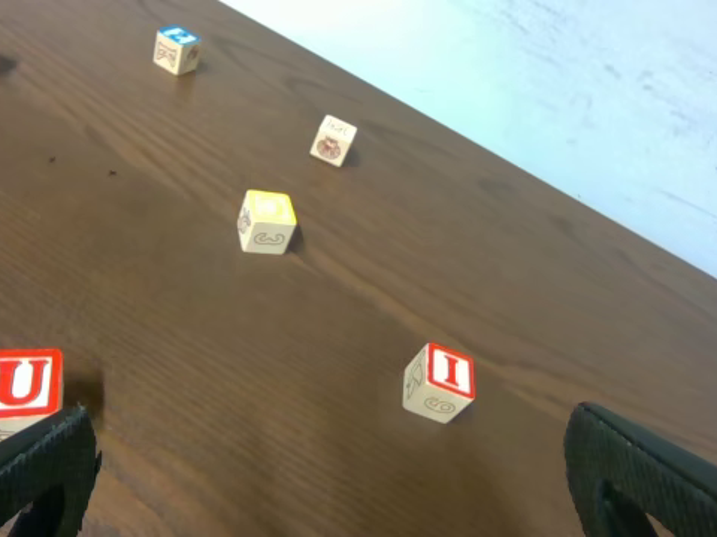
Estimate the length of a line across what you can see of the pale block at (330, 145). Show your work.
True size ≈ 3.8 cm
Opposite edges: (324, 161), (341, 121)
Apparent size = √((341 − 324)² + (161 − 121)²) = 43 px
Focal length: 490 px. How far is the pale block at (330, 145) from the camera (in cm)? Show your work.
Depth = focal length × true size ÷ apparent size = 490 × 3.8 ÷ 43 = 43.3 cm
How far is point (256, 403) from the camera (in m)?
0.253
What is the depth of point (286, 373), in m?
0.272
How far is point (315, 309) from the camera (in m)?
0.313
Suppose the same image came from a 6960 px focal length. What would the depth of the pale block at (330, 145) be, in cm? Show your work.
Depth = focal length × true size ÷ apparent size = 6960 × 3.8 ÷ 43 = 615.1 cm
